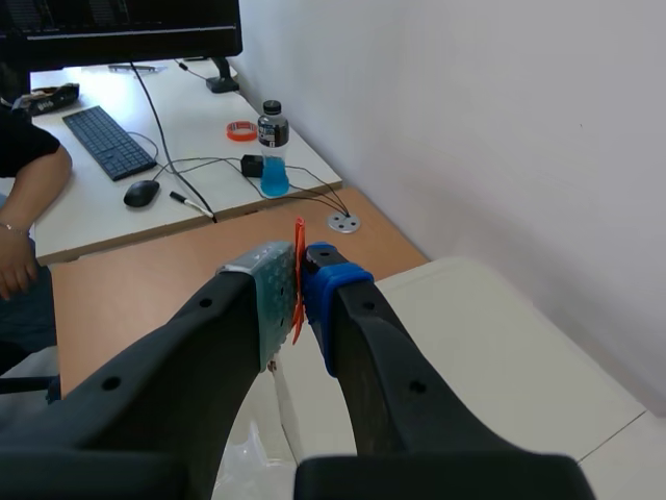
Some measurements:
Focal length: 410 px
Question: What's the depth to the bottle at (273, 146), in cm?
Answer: 92.3 centimeters

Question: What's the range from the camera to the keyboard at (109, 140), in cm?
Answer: 111.2 centimeters

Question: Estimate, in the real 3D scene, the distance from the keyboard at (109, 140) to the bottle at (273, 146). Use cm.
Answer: 52.3 centimeters

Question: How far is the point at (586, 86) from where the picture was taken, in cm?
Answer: 51.0 centimeters

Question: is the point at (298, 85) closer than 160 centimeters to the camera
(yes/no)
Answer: yes

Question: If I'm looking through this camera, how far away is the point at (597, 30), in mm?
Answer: 481 millimeters

